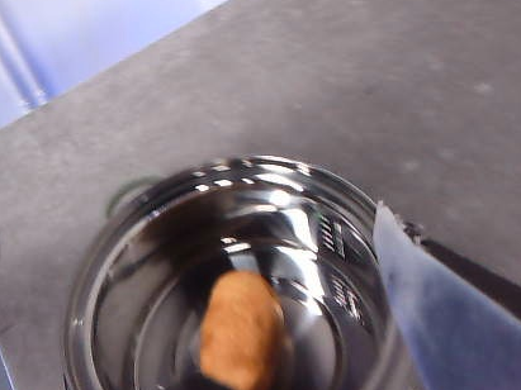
<question>From the tips of the fingers, how far is it to the orange-brown potato @ x=237, y=331?
A. 28 centimeters B. 15 centimeters</question>
<answer>A</answer>
